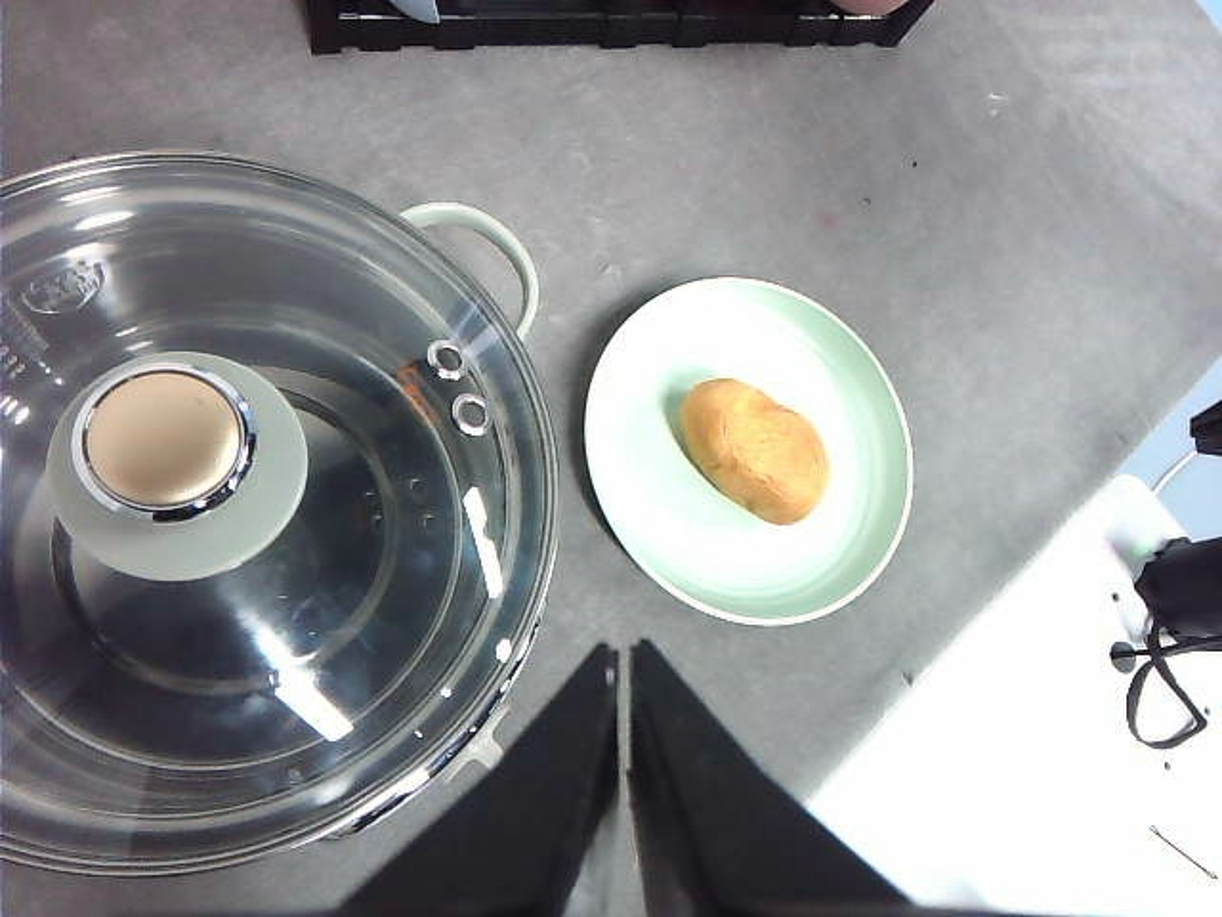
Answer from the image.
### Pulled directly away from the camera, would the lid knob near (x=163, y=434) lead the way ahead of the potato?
no

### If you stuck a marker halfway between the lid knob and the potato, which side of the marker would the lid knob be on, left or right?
left

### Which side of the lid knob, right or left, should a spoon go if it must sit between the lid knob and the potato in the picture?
right

